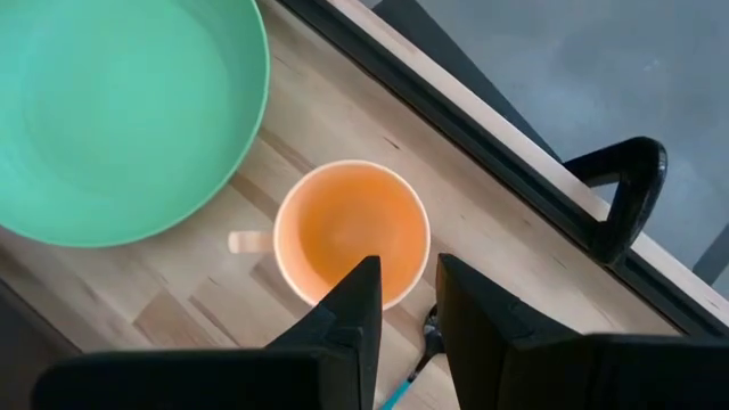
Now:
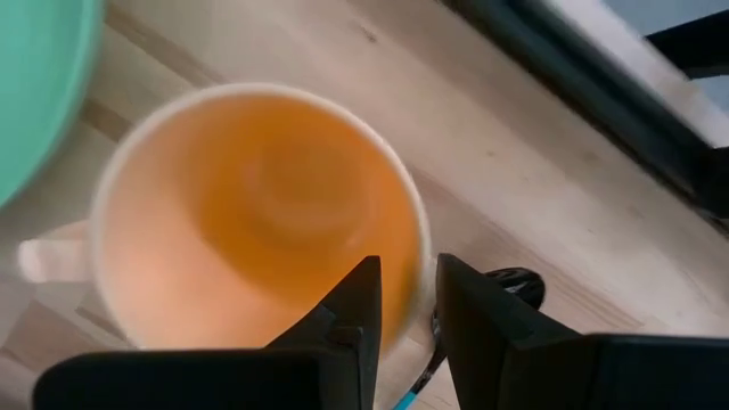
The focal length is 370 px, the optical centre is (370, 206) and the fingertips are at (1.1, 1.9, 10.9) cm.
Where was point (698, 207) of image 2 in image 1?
[592, 257]
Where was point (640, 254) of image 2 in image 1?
[564, 290]
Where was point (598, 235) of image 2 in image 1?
[534, 274]
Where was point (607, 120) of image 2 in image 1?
[531, 200]
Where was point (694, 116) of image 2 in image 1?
[587, 204]
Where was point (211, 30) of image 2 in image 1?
[310, 139]
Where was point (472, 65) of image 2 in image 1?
[452, 164]
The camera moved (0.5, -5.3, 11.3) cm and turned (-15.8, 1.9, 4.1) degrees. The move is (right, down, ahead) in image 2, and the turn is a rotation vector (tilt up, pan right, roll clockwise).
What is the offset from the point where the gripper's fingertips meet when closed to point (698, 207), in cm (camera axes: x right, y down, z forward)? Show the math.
In image 1: (592, 257)
Lens distortion: small
With the camera's turn undone = (592, 257) rotated by (15.8, -1.9, -4.1) degrees = (576, 139)
Shift in x = 576 − 698 = -122 px
Pixels from centre = 576 − 370 = 206 px
Depth = (focal length × move right − pixels from centre × move ahead) ÷ shift = (370 × 0.5 − 206 × 11.3) ÷ (-122) = (185 − 2327.8) ÷ (-122) = -2142.8 ÷ (-122) = 17.6 cm
Right of the camera ≈ 15.9 cm
Down from the camera ≈ 0.1 cm
From the fingertips = (right, down, depth) − fingertips = (15.9, 0.1, 17.6) − (1.1, 1.9, 10.9) = (14.8, -1.8, 6.7) cm
Between the fingers? no
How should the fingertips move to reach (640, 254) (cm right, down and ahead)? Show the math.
In image 1: (564, 290)
Lens distortion: small
With the camera's turn undone = (564, 290) rotated by (15.8, -1.9, -4.1) degrees = (547, 173)
Shift in x = 547 − 640 = -93 px
Pixels from centre = 547 − 370 = 177 px
Depth = (focal length × move right − pixels from centre × move ahead) ÷ shift = (370 × 0.5 − 177 × 11.3) ÷ (-93) = (185 − 2000.1) ÷ (-93) = -1815.1 ÷ (-93) = 19.5 cm
Right of the camera ≈ 14.4 cm
Down from the camera ≈ 2.6 cm
From the fingertips = (right, down, depth) − fingertips = (14.4, 2.6, 19.5) − (1.1, 1.9, 10.9) = (13.3, 0.7, 8.6) cm
Between the fingers? no
